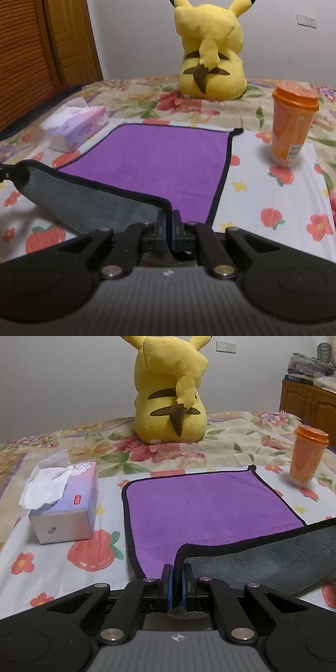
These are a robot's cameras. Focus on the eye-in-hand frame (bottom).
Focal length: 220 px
If I'm looking through this camera, how far away is the orange cup at (x=308, y=455)?
I'd estimate 39.7cm.
camera to the towel at (x=207, y=505) distance pls
Around 37.3cm.
how far is it point (x=276, y=450) to the tissue box at (x=64, y=508)
About 66.2cm.
Which is nearer in depth, the tissue box at (x=64, y=508) or the yellow plush toy at (x=171, y=390)?
Should be the tissue box.
Looking at this photo, what's the depth of the bed at (x=14, y=550)?
27.9cm or so.
Point (x=279, y=388) and point (x=187, y=392): which is further from the camera?
Point (x=279, y=388), I'd say.
